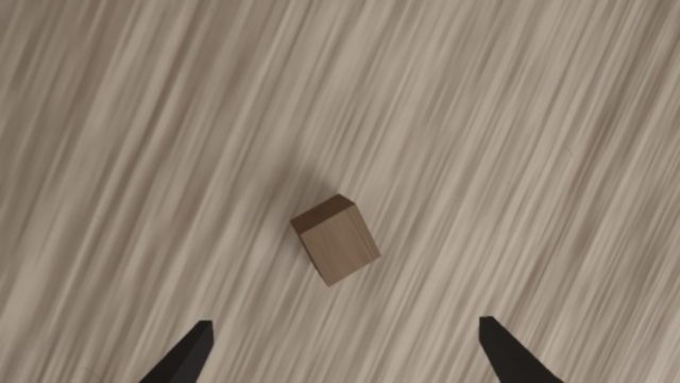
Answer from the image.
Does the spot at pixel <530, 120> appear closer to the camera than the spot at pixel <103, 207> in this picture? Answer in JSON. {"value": false}
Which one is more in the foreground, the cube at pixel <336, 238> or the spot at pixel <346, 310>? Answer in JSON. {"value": "cube at pixel <336, 238>"}
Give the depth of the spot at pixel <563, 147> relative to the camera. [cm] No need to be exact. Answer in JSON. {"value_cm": 28}
